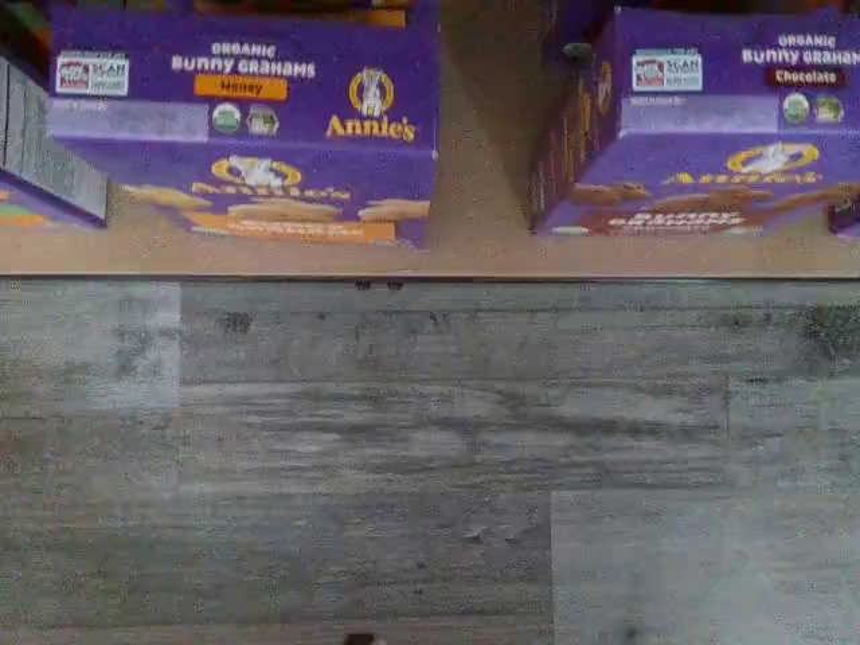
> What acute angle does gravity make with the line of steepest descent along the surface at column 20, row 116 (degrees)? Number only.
0
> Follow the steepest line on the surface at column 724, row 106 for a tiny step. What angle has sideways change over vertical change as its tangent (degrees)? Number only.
81
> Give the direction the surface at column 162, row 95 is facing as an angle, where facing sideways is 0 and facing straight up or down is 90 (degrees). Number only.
84
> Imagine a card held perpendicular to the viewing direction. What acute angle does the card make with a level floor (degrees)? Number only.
5
